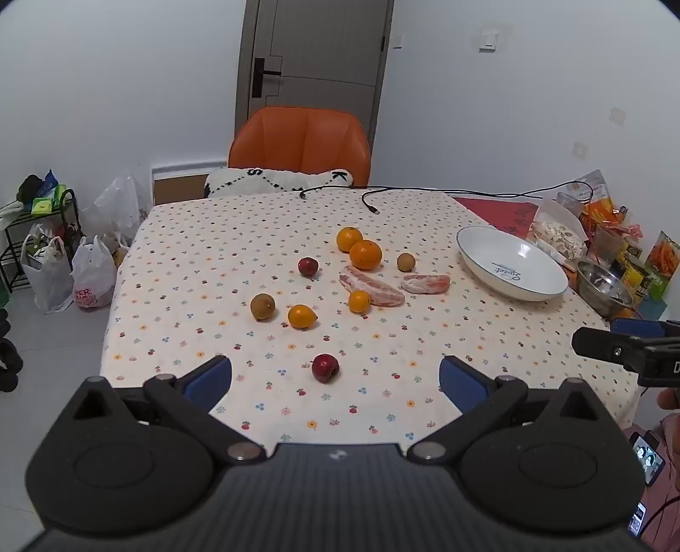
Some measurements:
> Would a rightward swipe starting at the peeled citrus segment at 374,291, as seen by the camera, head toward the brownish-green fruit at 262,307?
No
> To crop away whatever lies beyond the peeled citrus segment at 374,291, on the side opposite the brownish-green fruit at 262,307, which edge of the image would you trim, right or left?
Right
